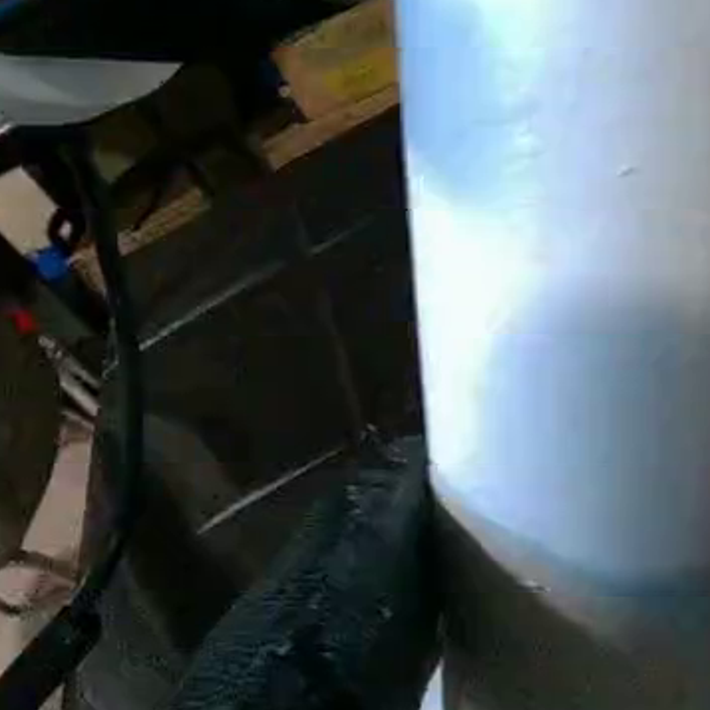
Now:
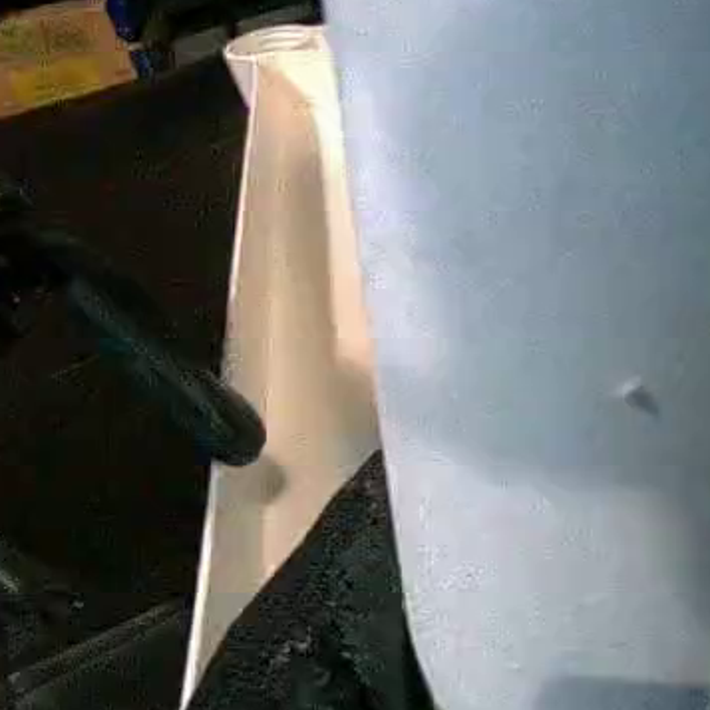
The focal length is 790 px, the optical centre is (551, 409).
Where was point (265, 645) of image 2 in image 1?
on the gripper
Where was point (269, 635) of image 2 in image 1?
on the gripper
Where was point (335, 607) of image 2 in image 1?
on the gripper
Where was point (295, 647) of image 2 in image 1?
on the gripper
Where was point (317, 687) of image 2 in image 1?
on the gripper
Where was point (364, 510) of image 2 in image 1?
on the gripper
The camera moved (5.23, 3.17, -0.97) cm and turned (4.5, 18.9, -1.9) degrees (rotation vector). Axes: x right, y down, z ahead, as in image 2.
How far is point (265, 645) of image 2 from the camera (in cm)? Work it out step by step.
Match in image 1: it moves with the camera, so can't triangulate
Depth ≈ 6.4 cm
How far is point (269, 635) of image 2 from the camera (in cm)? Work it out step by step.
Match in image 1: it moves with the camera, so can't triangulate
Depth ≈ 6.5 cm
